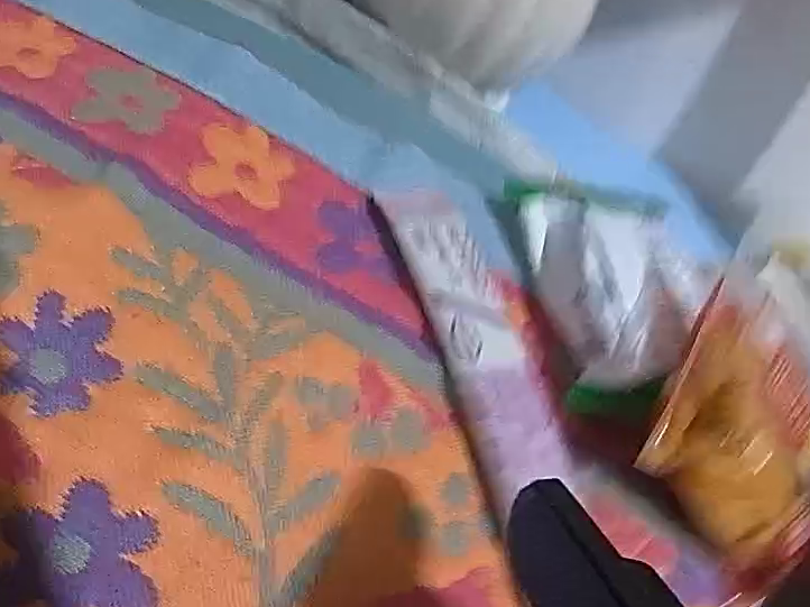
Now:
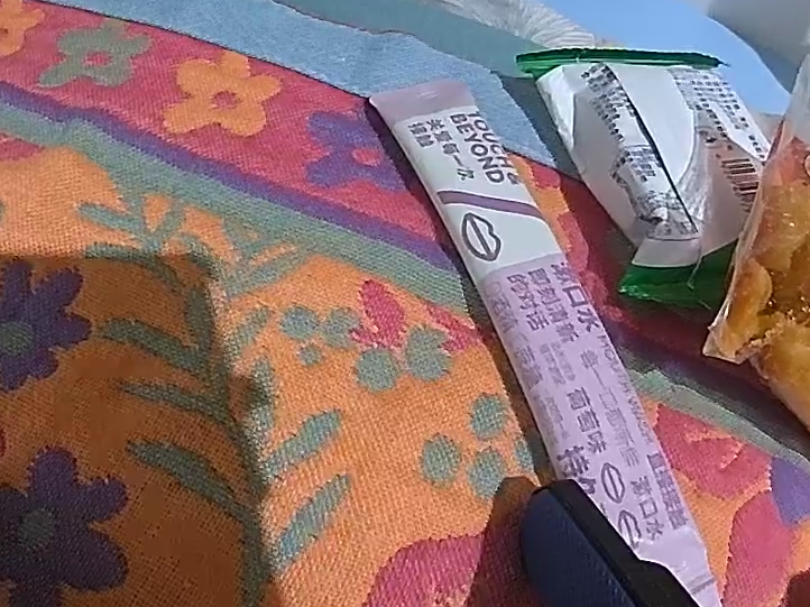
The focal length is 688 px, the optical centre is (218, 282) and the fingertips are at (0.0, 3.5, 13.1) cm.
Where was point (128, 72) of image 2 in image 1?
[159, 124]
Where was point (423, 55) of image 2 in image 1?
[421, 164]
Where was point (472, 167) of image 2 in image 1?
[461, 276]
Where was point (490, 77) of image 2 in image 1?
[476, 196]
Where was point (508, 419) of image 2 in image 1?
[471, 495]
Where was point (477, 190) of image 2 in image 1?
[464, 297]
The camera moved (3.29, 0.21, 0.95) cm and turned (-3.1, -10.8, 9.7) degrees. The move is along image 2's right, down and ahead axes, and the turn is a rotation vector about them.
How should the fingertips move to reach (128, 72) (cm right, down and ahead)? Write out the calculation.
In image 1: (159, 124)
Lens distortion: small
Corrected for the turn = (159, 124) rotated by (3.1, 10.8, -9.7) degrees = (259, 86)
Shift in x = 259 - 128 = 131 px
Pixels from centre = 259 - 218 = 41 px
Depth = (focal length × move right - pixels from centre × move ahead) / shift = (688 × 3.29 - 41 × 0.95) / 131 = (2263.52 - 38.95) / 131 = 2224.57 / 131 = 17.0 cm
Right of the camera ≈ -2.3 cm
Down from the camera ≈ -5.4 cm
From the fingertips = (right, down, depth) - fingertips = (-2.3, -5.4, 17.0) - (0.0, 3.5, 13.1) = (-2.3, -8.9, 3.9) cm
Between the fingers? no
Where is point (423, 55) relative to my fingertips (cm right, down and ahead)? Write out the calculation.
In image 1: (421, 164)
Lens distortion: noticeable, but triangulation still works here
Corrected for the turn = (421, 164) rotated by (3.1, 10.8, -9.7) degrees = (546, 68)
Shift in x = 546 - 423 = 123 px
Pixels from centre = 546 - 218 = 328 px
Depth = (focal length × move right - pixels from centre × move ahead) / shift = (688 × 3.29 - 328 × 0.95) / 123 = (2263.52 - 311.6) / 123 = 1951.92 / 123 = 15.9 cm
Right of the camera ≈ 5.1 cm
Down from the camera ≈ -5.6 cm
From the fingertips = (right, down, depth) - fingertips = (5.1, -5.6, 15.9) - (0.0, 3.5, 13.1) = (5.1, -9.1, 2.8) cm
Between the fingers? no
